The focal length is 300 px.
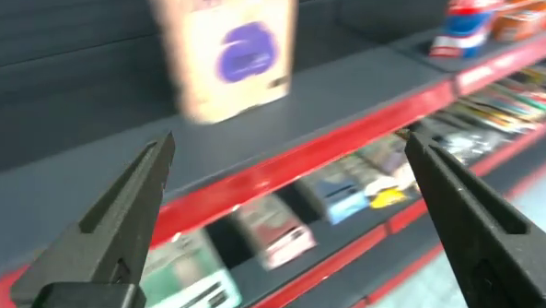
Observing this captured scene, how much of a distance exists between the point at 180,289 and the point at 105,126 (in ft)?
1.172

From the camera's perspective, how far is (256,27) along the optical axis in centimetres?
34.5

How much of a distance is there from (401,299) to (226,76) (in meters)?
1.128

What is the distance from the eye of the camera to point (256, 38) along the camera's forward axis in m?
0.354

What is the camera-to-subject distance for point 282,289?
0.661 metres

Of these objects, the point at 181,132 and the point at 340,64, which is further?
the point at 340,64

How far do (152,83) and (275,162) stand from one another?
281 mm

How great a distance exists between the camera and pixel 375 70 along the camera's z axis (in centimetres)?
50.4

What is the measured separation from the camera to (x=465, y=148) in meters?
0.869

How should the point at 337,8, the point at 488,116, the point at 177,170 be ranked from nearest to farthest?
1. the point at 177,170
2. the point at 337,8
3. the point at 488,116

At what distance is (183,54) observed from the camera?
13.21 inches

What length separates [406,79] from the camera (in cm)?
47.8

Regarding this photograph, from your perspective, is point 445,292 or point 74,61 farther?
point 445,292

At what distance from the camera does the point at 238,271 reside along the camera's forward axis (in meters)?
0.680

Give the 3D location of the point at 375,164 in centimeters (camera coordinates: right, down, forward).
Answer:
(29.9, 3.1, 88.9)

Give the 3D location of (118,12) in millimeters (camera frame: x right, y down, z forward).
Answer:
(-242, -221, 468)

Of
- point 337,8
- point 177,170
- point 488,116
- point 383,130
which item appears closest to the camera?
point 177,170

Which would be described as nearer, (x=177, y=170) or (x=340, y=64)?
(x=177, y=170)

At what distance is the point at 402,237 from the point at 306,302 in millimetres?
453

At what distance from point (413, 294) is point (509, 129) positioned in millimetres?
677

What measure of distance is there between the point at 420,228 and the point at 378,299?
32.7 cm

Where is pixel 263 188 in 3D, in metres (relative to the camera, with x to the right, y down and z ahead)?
(-0.011, 0.042, 0.369)

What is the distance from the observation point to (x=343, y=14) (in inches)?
27.52
